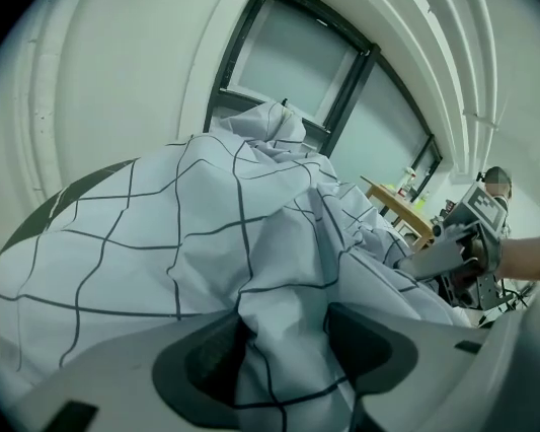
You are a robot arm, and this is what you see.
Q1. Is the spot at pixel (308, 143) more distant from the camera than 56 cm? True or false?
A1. True

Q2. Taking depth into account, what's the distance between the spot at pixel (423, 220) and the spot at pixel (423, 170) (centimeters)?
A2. Around 221.9 cm, point to point.

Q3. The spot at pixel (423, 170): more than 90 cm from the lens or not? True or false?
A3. True

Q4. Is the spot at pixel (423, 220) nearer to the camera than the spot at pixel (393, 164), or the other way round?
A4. The spot at pixel (423, 220) is nearer the lens.

